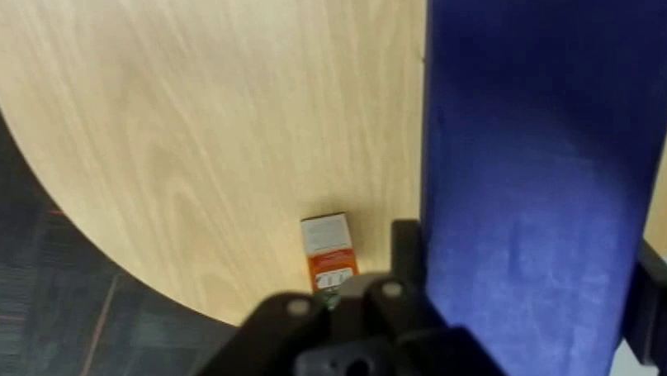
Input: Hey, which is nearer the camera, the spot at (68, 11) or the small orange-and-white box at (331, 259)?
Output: The spot at (68, 11)
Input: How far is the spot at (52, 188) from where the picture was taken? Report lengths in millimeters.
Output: 587mm
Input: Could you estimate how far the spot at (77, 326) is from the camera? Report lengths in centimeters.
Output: 187.1cm
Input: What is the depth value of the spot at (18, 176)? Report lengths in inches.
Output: 58.4in
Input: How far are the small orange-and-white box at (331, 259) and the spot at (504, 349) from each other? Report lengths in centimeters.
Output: 47.1cm
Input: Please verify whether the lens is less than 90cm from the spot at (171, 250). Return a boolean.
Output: True
